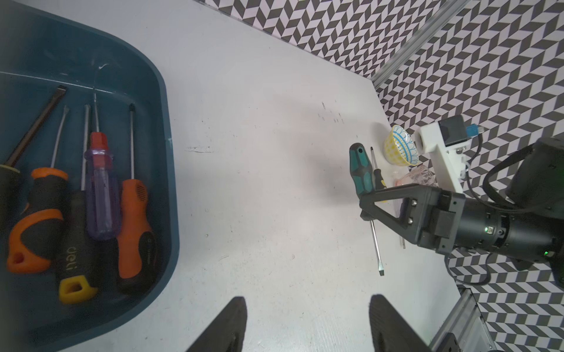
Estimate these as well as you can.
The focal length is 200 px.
<question>If you had to nudge the handle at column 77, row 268 into the gripper's reach, which direction, right or left, in the camera frame would you nudge it?
Options: right | left</question>
<answer>right</answer>
<question>If this photo were printed on thin paper, held up to a light and viewed from the back, on which side would the handle be: right or left?
Options: left | right</question>
<answer>right</answer>
